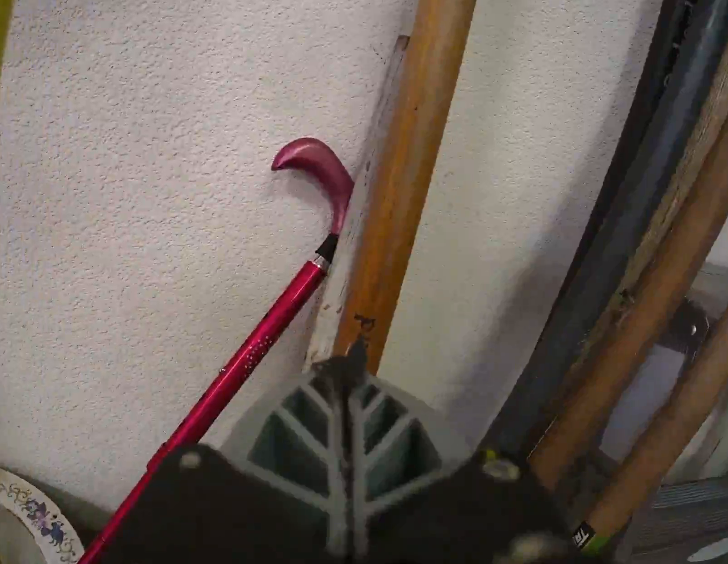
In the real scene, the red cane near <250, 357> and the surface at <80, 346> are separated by 173 millimetres, point to point.
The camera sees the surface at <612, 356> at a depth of 324 millimetres.
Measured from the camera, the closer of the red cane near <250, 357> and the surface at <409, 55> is the surface at <409, 55>.
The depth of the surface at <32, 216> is 309 millimetres.
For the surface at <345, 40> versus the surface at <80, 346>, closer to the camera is the surface at <345, 40>.
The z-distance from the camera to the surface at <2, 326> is 341 millimetres.
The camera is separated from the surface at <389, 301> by 293 millimetres.
